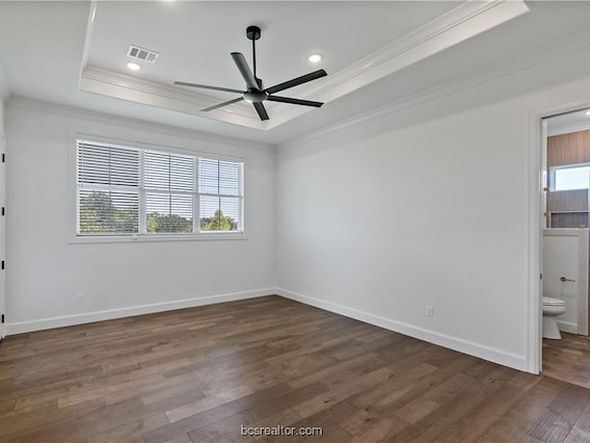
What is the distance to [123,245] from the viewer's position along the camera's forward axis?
15.0ft

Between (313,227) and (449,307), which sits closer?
(449,307)

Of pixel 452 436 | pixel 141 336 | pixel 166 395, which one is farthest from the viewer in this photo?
pixel 141 336

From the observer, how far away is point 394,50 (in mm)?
3217

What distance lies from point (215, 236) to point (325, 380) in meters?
3.31

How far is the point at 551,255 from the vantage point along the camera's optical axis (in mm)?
4381

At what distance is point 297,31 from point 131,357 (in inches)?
137

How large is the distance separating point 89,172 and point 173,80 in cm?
173

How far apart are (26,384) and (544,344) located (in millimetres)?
5045

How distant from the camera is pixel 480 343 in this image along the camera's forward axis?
3366 millimetres

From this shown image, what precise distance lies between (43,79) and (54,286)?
8.03ft

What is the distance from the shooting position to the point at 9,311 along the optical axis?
376 centimetres

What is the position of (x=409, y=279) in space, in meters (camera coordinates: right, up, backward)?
(1.37, -0.69, -4.02)

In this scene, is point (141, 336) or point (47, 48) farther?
point (141, 336)

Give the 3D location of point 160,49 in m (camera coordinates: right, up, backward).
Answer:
(-1.34, 1.71, -3.24)

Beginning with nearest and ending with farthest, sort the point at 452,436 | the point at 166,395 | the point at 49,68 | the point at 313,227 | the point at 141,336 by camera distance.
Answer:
the point at 452,436, the point at 166,395, the point at 49,68, the point at 141,336, the point at 313,227

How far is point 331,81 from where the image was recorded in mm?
3920

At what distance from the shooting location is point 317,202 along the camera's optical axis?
5352 mm

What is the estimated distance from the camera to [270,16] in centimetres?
276

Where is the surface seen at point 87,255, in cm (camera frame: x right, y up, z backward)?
(-277, -45, -430)

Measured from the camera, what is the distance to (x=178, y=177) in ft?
16.9

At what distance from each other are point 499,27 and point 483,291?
2338 mm

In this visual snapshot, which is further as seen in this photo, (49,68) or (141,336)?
(141,336)
